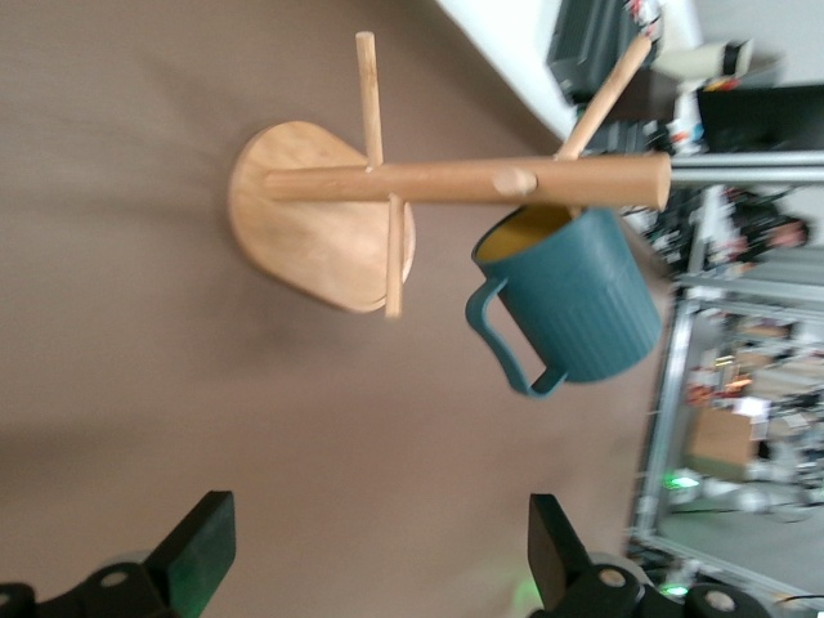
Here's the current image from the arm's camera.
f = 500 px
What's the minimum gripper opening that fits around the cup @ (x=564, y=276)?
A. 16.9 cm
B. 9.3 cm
B
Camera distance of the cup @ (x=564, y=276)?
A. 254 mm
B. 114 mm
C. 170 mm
A
